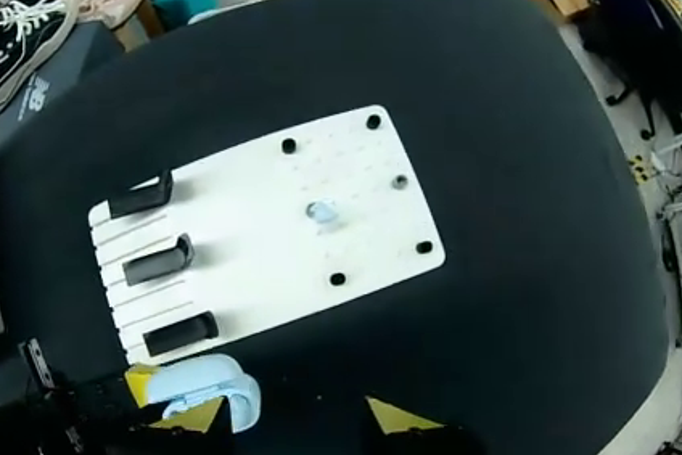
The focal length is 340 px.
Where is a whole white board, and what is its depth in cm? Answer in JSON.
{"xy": [275, 240], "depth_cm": 27.9}
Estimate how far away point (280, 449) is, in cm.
28.2
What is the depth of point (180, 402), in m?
0.15
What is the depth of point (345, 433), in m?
0.28
